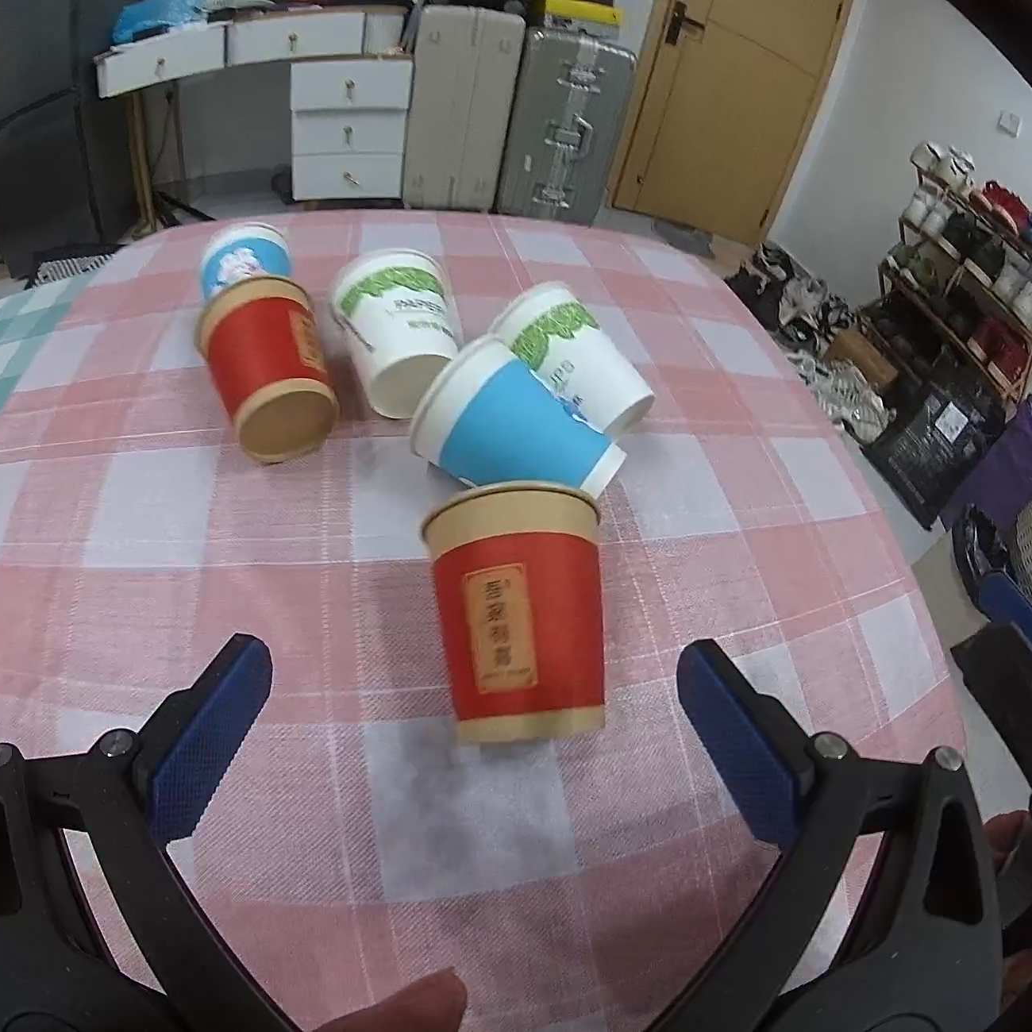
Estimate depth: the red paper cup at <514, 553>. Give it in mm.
158 mm.
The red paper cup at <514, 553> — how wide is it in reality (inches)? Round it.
The red paper cup at <514, 553>: about 2 in.
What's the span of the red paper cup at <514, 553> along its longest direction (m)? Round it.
Estimated 0.08 m.
